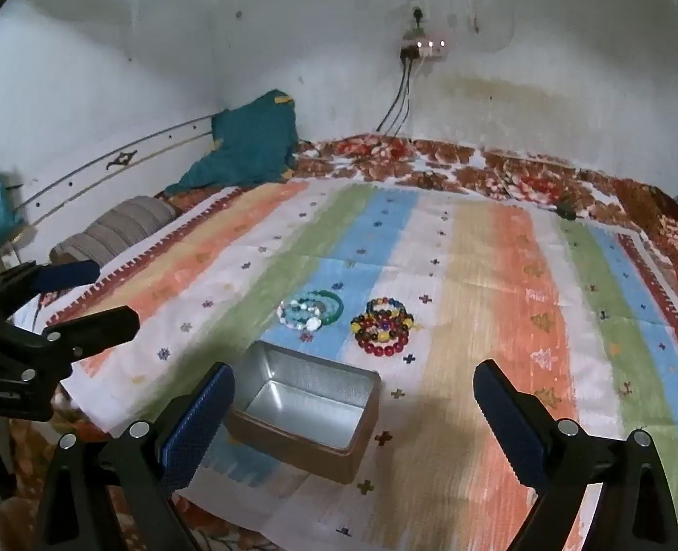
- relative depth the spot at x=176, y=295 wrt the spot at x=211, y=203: -376 mm
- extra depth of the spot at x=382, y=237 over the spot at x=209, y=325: 185 mm
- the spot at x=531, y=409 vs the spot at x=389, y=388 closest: the spot at x=531, y=409
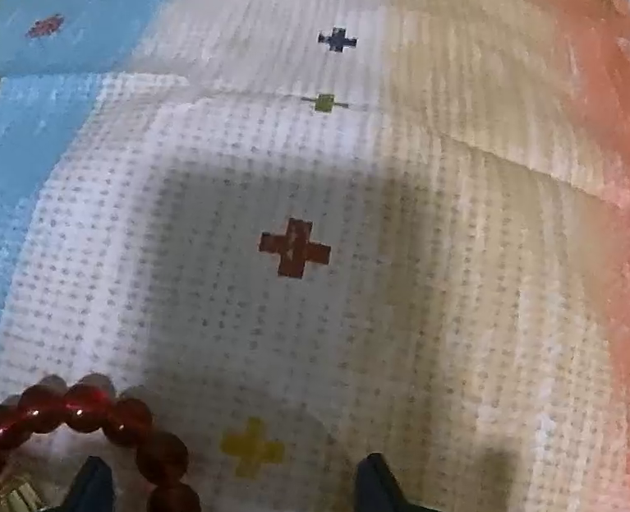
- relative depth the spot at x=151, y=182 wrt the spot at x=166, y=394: 31 mm
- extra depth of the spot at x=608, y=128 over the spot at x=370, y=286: 60 mm
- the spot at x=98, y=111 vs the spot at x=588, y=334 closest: the spot at x=588, y=334
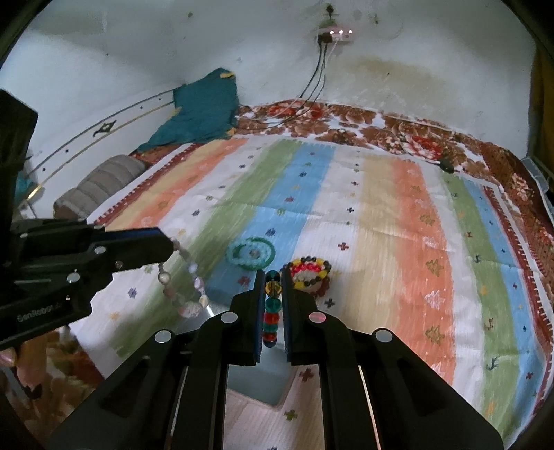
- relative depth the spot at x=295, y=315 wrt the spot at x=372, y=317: -189 mm
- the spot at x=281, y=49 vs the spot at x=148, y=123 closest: the spot at x=281, y=49
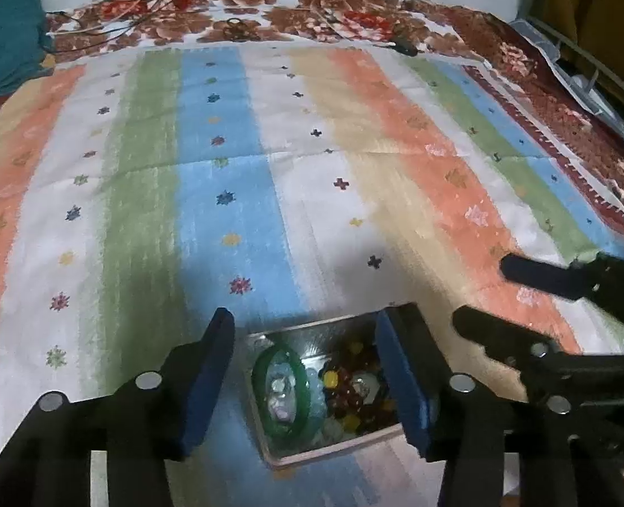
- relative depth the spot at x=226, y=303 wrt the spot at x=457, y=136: -241 mm
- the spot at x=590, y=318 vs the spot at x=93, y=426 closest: the spot at x=93, y=426
